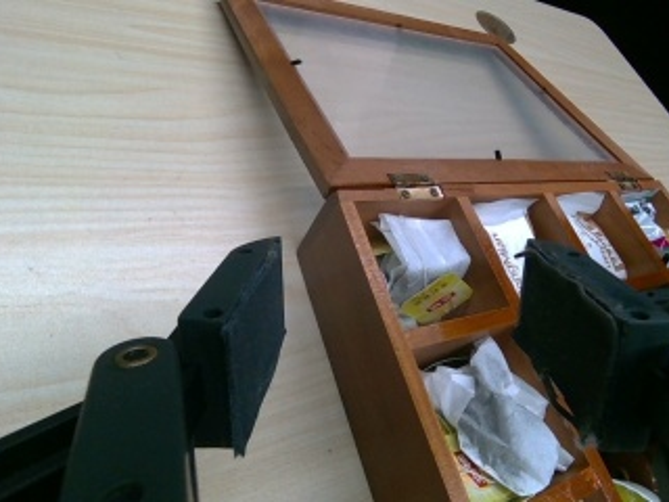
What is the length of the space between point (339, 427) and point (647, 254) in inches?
8.00

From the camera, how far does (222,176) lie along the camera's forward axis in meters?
0.228

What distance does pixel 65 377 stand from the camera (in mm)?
161

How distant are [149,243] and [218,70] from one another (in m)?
0.124

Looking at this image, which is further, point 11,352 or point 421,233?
point 421,233

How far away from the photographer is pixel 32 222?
183mm

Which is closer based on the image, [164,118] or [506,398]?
[506,398]

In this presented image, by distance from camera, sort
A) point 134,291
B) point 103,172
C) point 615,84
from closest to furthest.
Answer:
point 134,291 < point 103,172 < point 615,84

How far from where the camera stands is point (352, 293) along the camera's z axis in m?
0.176

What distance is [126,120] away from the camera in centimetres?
22.4

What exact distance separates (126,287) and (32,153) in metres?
0.072

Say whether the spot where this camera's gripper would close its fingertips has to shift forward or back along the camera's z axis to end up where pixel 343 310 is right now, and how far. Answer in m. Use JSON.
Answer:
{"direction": "forward", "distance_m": 0.070}

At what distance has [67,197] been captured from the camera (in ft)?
0.636

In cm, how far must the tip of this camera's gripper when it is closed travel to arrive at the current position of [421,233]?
8.9

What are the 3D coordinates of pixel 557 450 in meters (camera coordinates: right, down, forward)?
(0.077, 0.069, 0.152)

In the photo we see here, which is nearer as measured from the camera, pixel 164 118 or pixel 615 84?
pixel 164 118

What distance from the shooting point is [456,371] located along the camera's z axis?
17.4 centimetres

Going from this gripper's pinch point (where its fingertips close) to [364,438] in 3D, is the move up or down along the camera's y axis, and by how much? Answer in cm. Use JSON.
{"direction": "down", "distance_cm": 6.5}

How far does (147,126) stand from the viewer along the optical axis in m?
0.227

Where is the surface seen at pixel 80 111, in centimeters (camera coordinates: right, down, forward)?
(-11.7, -6.4, 21.8)

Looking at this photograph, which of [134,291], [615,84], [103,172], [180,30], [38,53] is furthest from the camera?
[615,84]

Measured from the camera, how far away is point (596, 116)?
0.441 meters

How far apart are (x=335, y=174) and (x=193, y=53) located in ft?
0.450

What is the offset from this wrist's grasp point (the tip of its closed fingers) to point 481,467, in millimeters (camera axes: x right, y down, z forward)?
(32, 66, 38)

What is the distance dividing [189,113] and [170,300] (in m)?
0.106

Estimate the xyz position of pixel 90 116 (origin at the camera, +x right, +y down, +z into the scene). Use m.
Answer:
(-0.113, -0.063, 0.218)

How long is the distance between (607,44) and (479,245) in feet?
1.788
